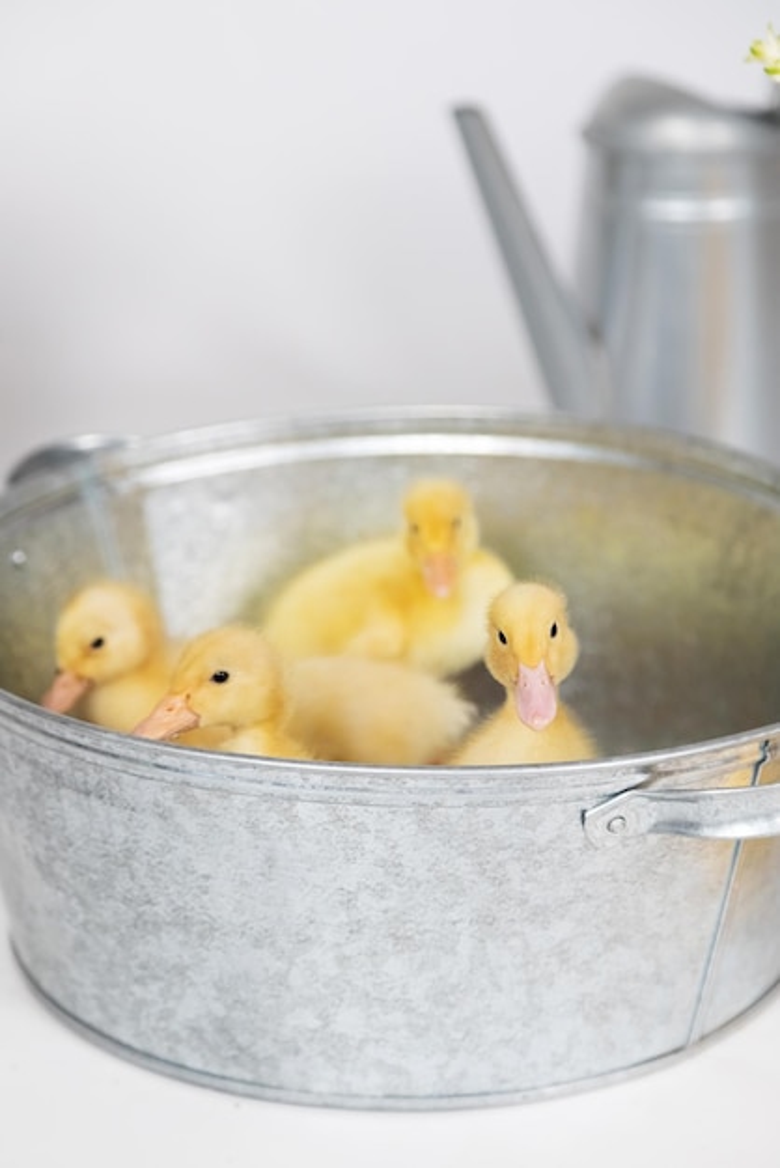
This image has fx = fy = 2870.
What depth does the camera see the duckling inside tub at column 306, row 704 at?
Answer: 0.908 m
